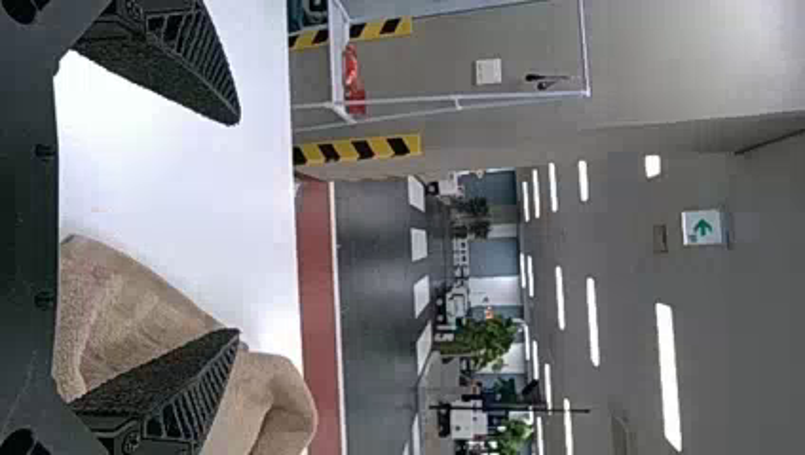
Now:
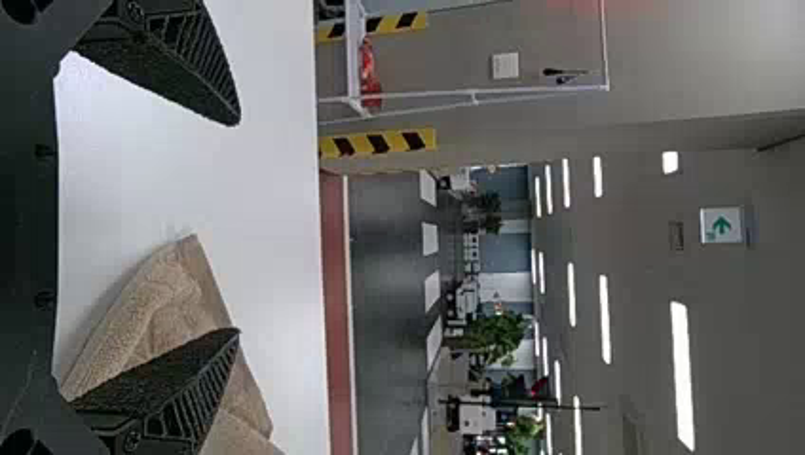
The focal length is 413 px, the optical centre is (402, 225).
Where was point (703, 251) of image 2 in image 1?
[686, 253]
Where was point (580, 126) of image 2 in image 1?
[562, 130]
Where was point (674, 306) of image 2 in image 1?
[660, 308]
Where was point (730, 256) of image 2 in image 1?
[712, 258]
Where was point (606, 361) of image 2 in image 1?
[595, 363]
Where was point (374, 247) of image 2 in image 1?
[362, 253]
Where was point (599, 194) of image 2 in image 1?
[585, 198]
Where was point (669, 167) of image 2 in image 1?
[651, 171]
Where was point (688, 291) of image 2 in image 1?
[672, 293]
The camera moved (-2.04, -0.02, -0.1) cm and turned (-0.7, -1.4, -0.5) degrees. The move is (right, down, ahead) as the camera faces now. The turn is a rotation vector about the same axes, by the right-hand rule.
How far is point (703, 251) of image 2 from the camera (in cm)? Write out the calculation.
In image 1: (686, 253)
Lens distortion: small
Without the rotation = (686, 253) rotated by (0.7, 1.4, 0.5) degrees = (701, 251)
Disparity in x = 701 − 703 = -2 px, too small to triangulate
Estimated depth ≈ 318.6 cm
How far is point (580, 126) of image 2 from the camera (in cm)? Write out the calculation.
In image 1: (562, 130)
Lens distortion: small
Without the rotation = (562, 130) rotated by (0.7, 1.4, 0.5) degrees = (575, 125)
Disparity in x = 575 − 580 = -5 px, too small to triangulate
Estimated depth ≈ 193.0 cm
